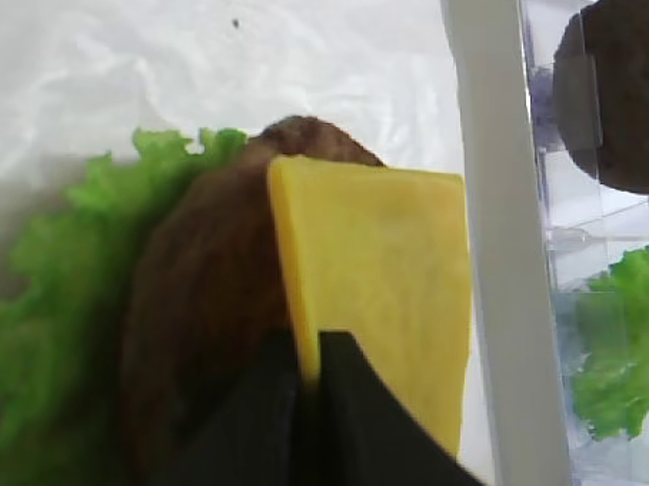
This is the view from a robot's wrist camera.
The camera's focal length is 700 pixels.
Could you figure out which of point (346, 183) and point (349, 475) is farther away?
Options: point (349, 475) | point (346, 183)
point (346, 183)
Could you figure out which of the dark brown round meat patty near (207, 312) and point (269, 10) is farther away?
Options: point (269, 10) | the dark brown round meat patty near (207, 312)
point (269, 10)
Could you figure out which of point (273, 448) and point (127, 206) is farther away?
Options: point (273, 448) | point (127, 206)
point (127, 206)
